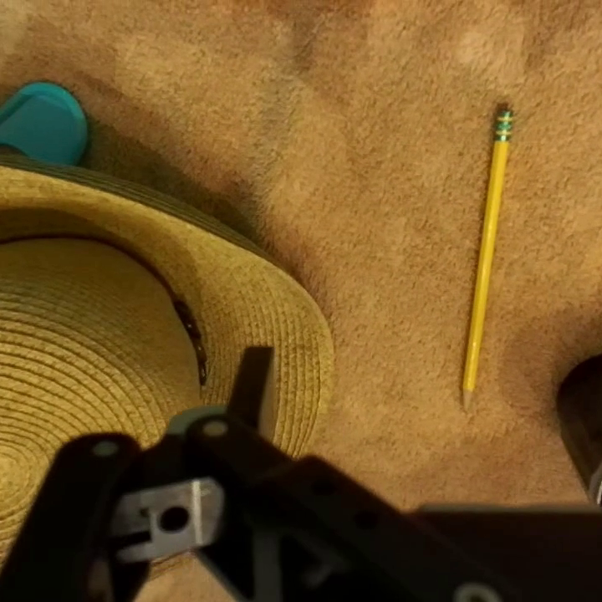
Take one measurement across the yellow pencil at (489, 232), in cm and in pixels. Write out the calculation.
Actual size: about 16.9 cm
Edges: (465, 406), (506, 109)
Size in pixels = sqrt((506 - 465)^2 + (406 - 109)^2) = 300 px
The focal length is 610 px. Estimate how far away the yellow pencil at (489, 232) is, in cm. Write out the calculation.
Distance = focal length * actual size / size in pixels = 610 * 16.9 / 300 = 34.4 cm
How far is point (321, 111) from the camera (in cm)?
30.4
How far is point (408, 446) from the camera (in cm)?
38.1
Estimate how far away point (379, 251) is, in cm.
33.4
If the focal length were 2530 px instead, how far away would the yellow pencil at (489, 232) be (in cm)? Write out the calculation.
Distance = focal length * actual size / size in pixels = 2530 * 16.9 / 300 = 142.5 cm
